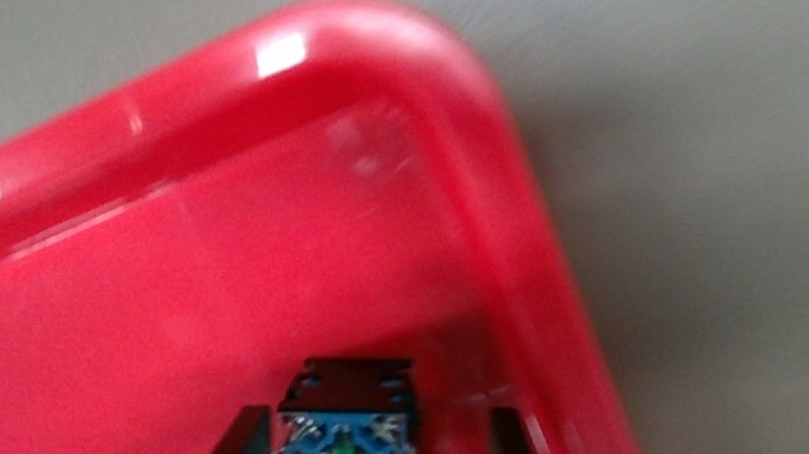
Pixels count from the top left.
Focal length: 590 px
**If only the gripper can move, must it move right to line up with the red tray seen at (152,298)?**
No.

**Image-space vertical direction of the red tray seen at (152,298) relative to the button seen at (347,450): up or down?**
Up.

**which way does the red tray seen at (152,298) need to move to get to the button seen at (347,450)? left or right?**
Right.

